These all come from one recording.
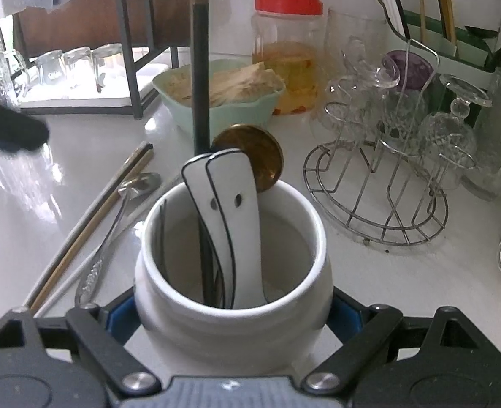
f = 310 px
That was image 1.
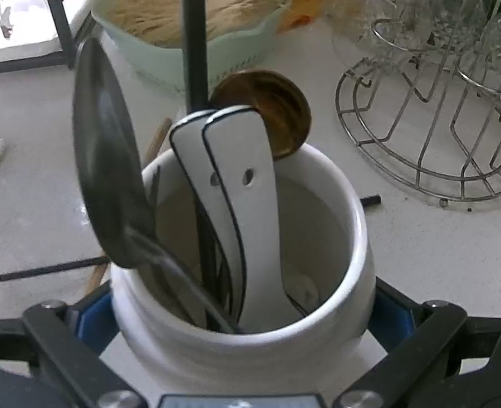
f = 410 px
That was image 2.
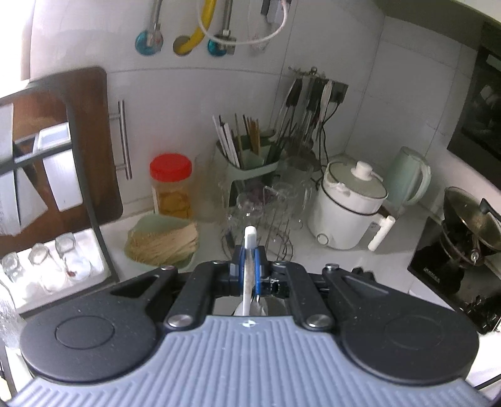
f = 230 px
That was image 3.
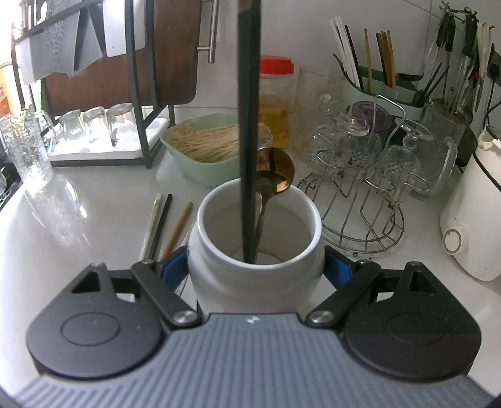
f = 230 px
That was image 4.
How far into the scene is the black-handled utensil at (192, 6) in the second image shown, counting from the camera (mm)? 99 mm or so.
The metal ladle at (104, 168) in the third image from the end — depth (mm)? It's about 76 mm away.
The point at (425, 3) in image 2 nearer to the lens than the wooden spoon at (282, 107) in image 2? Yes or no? No.
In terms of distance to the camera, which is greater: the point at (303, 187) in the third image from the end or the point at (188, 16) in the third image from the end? Looks like the point at (303, 187) in the third image from the end.
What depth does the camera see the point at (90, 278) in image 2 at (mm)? Around 232 mm.
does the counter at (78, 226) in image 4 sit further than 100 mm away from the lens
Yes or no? Yes.
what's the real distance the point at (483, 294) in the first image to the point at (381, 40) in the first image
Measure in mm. I get 319 mm.
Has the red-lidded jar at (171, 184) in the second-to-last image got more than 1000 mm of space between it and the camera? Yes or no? No.
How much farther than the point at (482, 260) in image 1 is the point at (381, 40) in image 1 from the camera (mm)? About 79 mm further away.
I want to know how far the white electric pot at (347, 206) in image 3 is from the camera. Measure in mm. Somewhere near 512 mm.
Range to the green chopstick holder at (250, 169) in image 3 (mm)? Looks like 569 mm.
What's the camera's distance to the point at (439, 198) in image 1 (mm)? 317 mm or so.
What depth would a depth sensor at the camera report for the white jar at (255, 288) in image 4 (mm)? The depth is 94 mm.
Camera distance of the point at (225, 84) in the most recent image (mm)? The depth is 432 mm.
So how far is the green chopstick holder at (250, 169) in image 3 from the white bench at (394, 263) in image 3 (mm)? My estimate is 498 mm.
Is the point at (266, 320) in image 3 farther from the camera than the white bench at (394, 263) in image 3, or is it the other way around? Looks like the white bench at (394, 263) in image 3.
